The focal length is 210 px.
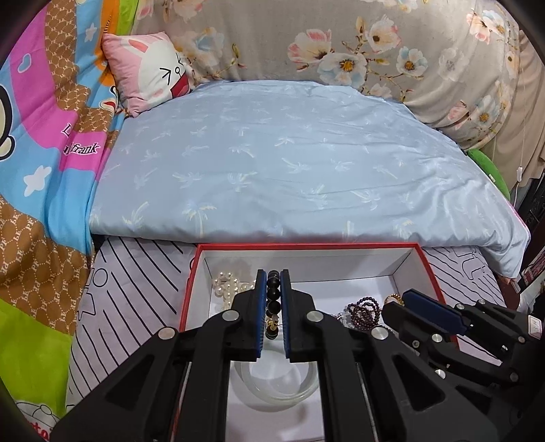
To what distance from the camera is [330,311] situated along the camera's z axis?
200mm

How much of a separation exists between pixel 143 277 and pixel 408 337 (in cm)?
26.0

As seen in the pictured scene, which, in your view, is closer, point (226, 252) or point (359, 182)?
point (226, 252)

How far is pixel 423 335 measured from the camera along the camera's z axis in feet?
0.275

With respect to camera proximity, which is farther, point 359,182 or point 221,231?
point 359,182

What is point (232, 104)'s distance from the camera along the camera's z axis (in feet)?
1.801

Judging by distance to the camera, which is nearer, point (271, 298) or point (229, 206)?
point (271, 298)

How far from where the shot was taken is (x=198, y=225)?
9.02 inches

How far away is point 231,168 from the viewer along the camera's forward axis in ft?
1.005

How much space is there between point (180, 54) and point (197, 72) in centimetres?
12.8

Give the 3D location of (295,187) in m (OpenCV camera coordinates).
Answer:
(0.031, -0.046, 0.287)

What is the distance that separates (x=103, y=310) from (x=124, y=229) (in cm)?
10.8

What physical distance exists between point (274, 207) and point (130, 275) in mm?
200

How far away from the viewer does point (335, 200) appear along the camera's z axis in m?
0.275

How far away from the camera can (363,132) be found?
49.0 centimetres

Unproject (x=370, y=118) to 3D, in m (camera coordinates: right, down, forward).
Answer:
(0.333, -0.348, 0.594)

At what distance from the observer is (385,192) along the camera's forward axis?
0.976 ft

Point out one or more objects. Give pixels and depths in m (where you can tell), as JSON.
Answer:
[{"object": "dark bead bracelet", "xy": [273, 299]}, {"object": "light blue quilt", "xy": [289, 163], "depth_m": 0.331}, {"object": "pink rabbit pillow", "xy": [150, 71], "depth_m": 0.472}, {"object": "red-rimmed white box", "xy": [426, 270], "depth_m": 0.170}, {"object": "clear bangle", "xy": [277, 380]}]
